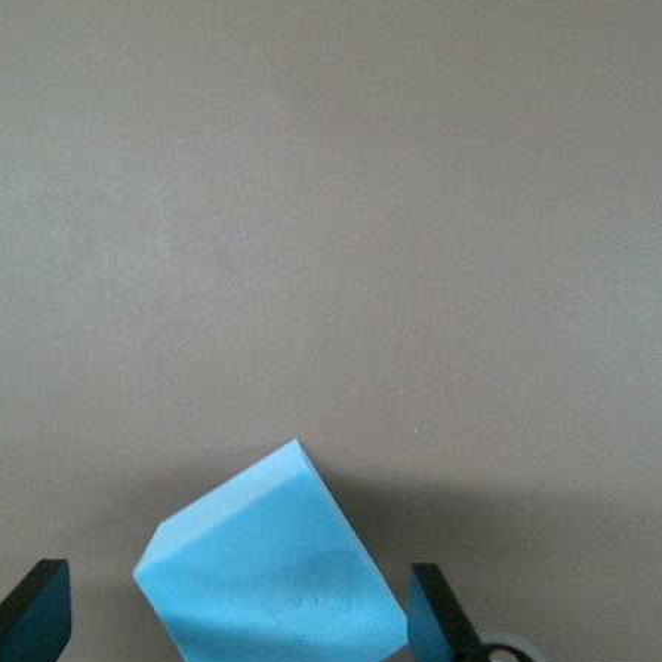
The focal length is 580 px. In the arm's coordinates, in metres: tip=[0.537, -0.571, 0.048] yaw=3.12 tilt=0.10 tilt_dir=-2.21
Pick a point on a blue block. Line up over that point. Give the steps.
Blue block: pixel (273, 588)
Spot straight below the gripper: (241, 572)
Gap right in the picture ≈ 0.009 m
Gap up in the picture ≈ -0.002 m
Picture right, in the arm's axes = (cos(yaw), sin(yaw)) = (cos(3.12), sin(3.12)) = (-1.000, 0.022)
Picture up, in the arm's axes = (-sin(yaw), cos(yaw)) = (-0.022, -1.000)
Move = gap right * picture right + gap up * picture up = 0.009 * (-1.000, 0.022) + (-0.002) * (-0.022, -1.000) = (-0.009, 0.002) m
Goal = tip + move = (0.537, -0.571) + (-0.009, 0.002) = (0.528, -0.569) m
Length of the move = sqrt((-0.009)^2 + 0.002^2) = 0.009 m
Lined up before the move (within 0.02 m)? 0.009 < 0.02, so yes
